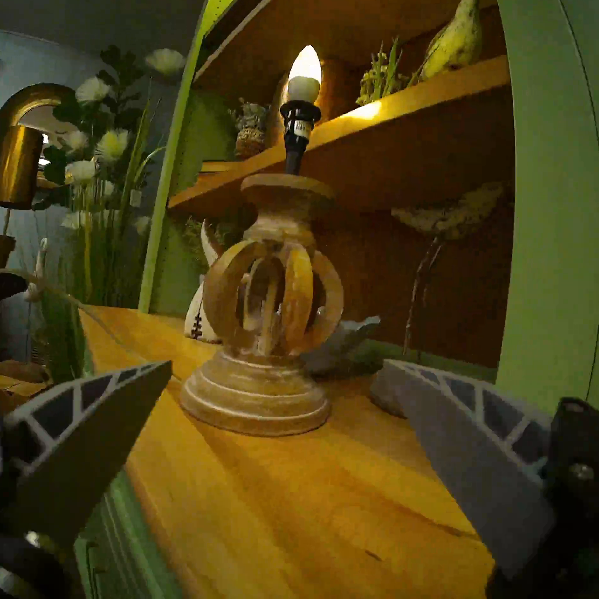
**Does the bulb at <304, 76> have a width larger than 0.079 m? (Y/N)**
N

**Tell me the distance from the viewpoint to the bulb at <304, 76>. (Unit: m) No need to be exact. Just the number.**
0.31

